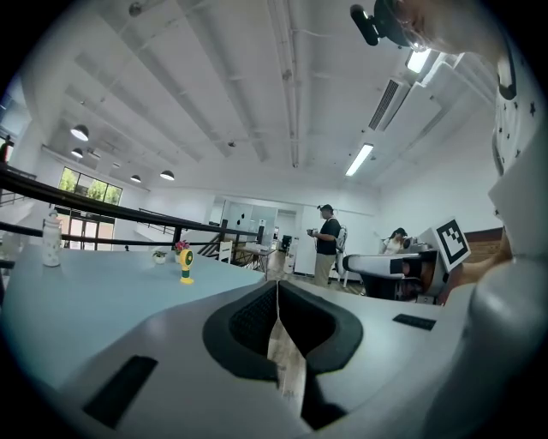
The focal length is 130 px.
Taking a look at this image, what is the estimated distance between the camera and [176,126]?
114.85 inches

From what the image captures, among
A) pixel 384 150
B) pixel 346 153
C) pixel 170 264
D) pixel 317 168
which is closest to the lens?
pixel 170 264

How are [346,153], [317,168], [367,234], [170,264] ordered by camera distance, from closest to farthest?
1. [170,264]
2. [346,153]
3. [367,234]
4. [317,168]

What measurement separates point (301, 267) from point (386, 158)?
12.464 feet

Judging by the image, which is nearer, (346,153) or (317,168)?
(346,153)

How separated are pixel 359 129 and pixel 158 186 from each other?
26.106 feet

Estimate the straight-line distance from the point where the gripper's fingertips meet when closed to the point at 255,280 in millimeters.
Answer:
742

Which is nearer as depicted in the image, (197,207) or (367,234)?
(367,234)

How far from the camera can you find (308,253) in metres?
3.733

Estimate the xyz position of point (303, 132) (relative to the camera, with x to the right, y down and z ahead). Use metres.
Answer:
(0.652, -1.954, 2.614)

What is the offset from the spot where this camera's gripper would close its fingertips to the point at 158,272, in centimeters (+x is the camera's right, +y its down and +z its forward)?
(-58.4, 21.6, 37.7)

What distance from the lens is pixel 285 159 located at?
13.743 ft

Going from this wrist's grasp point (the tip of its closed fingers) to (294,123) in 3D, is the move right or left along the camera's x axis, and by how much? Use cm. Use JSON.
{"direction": "right", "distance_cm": 39.5}

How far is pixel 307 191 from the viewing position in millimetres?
4012

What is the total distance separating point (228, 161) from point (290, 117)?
3287 millimetres

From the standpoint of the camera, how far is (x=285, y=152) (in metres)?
3.782

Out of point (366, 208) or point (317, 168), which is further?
point (317, 168)

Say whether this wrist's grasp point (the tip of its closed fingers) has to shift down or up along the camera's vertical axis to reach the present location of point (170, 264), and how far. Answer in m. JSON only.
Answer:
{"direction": "down", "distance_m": 0.226}

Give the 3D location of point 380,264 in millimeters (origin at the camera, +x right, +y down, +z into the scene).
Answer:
(131, 58, 129)

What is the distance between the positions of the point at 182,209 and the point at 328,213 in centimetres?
530.4

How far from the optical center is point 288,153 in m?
3.802

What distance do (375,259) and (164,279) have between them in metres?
0.743

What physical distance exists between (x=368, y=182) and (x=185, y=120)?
596.8cm

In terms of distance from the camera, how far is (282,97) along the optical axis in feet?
5.966

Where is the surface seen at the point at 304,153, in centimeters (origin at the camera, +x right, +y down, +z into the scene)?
(85.0, -185.4, 347.7)

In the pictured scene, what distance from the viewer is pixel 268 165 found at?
4428 millimetres

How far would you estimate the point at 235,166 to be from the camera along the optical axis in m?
4.629
